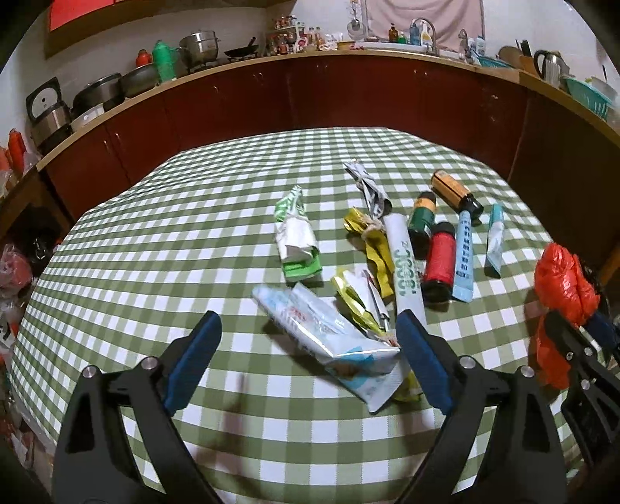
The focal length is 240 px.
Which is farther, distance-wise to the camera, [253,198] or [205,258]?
[253,198]

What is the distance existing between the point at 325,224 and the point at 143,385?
19.5cm

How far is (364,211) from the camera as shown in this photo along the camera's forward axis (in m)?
0.230

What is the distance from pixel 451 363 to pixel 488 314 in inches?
4.24

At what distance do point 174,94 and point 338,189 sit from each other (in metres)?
1.228

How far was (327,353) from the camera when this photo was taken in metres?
0.115

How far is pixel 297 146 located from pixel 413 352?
1.300 ft

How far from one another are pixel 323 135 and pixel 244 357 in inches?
16.55

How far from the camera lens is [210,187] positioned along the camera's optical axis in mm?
303

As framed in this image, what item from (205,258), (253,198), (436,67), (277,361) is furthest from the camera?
(436,67)

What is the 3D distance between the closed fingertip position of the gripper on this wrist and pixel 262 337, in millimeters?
46

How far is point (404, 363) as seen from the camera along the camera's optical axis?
0.106 meters

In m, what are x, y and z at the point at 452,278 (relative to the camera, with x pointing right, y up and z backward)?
(0.099, -0.019, -0.144)

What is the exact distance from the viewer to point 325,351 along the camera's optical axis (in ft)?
0.380

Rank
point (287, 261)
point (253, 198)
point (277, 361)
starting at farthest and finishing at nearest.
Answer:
point (253, 198)
point (287, 261)
point (277, 361)

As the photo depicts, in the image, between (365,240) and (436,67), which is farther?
(436,67)

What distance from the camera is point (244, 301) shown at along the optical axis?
0.572ft

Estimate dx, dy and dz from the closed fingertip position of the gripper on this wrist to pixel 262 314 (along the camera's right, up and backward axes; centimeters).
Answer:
(-3.3, -1.1, -3.5)

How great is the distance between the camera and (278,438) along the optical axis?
0.106 meters

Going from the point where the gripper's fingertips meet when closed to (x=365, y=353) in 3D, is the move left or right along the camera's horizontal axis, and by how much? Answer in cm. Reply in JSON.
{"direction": "right", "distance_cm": 2.8}

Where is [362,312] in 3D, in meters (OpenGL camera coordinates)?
(0.033, -0.037, -0.140)

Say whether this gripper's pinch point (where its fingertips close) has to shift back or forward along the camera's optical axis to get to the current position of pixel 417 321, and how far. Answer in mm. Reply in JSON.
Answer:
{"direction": "back", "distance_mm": 33}

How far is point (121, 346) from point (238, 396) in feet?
0.404

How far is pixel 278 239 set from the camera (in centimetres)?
19.3

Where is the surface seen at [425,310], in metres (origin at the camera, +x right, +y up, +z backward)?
(0.082, -0.042, -0.151)

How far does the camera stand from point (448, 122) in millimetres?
1269
